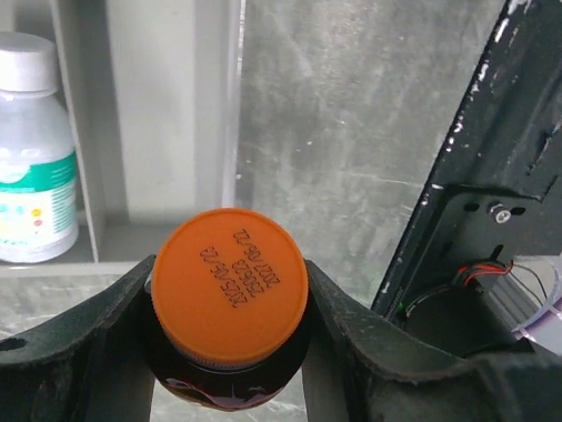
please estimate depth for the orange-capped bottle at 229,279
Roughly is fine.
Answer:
0.10 m.
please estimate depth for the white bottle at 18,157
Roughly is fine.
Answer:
0.17 m.
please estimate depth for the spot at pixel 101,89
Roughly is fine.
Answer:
0.21 m.
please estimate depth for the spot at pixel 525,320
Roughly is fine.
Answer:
0.37 m.
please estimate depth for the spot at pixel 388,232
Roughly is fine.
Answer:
0.30 m.
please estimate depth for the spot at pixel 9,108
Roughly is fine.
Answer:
0.17 m.
